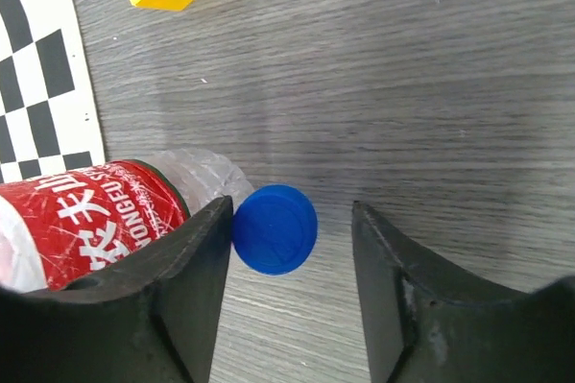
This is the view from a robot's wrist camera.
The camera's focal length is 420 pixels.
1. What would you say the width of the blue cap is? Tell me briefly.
Somewhere near 0.028 metres.
